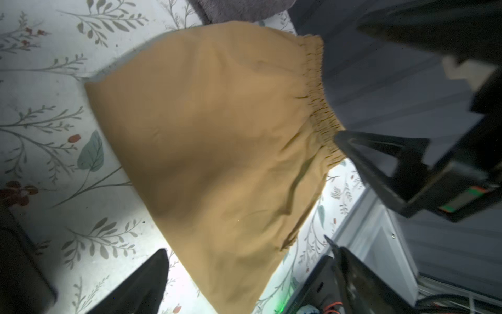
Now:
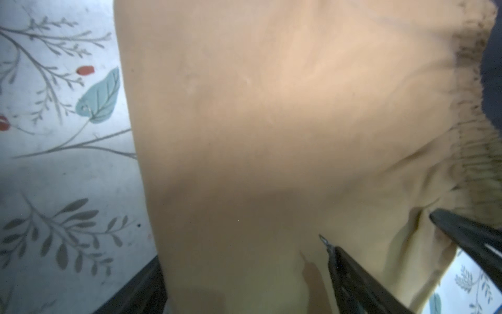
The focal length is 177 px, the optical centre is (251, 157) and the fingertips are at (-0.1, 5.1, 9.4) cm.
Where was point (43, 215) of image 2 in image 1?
[83, 234]
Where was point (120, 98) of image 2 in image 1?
[105, 150]
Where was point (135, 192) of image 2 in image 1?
[136, 204]
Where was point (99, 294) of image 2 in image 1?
[133, 264]
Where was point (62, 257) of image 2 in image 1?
[104, 253]
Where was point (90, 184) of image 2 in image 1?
[105, 208]
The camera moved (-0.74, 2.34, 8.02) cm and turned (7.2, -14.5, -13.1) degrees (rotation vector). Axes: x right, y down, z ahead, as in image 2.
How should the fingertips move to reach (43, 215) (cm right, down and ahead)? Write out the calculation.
In image 1: (83, 234)
Lens distortion: small
Without the rotation = (83, 234) rotated by (-7.2, 14.5, 13.1) degrees = (135, 214)
Parallax in x = 135 - 43 = 92 px
Pixels from centre = 135 - 251 = -116 px
Depth = (focal length · move right - pixels from centre · move ahead) / parallax = (177 · (-0.74) - (-116) · 8.02) / 92 = (-130.98 - (-930.32)) / 92 = 799.34 / 92 = 8.7 cm
Right of the camera ≈ -10.3 cm
Down from the camera ≈ 2.7 cm
Offset = (right, down, depth) - fingertips = (-10.3, 2.7, 8.7) - (-0.1, 5.1, 9.4) = (-10.2, -2.4, -0.7) cm
If I closed now, would that point be between the fingertips? no
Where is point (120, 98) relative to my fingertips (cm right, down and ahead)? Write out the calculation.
In image 1: (105, 150)
Lens distortion: small
Without the rotation = (105, 150) rotated by (-7.2, 14.5, 13.1) degrees = (171, 148)
Parallax in x = 171 - 120 = 51 px
Pixels from centre = 171 - 251 = -80 px
Depth = (focal length · move right - pixels from centre · move ahead) / parallax = (177 · (-0.74) - (-80) · 8.02) / 51 = (-130.98 - (-641.6)) / 51 = 510.62 / 51 = 10.0 cm
Right of the camera ≈ -7.4 cm
Down from the camera ≈ -3.1 cm
Offset = (right, down, depth) - fingertips = (-7.4, -3.1, 10.0) - (-0.1, 5.1, 9.4) = (-7.3, -8.2, 0.6) cm
If I closed now, would that point be between the fingertips? no
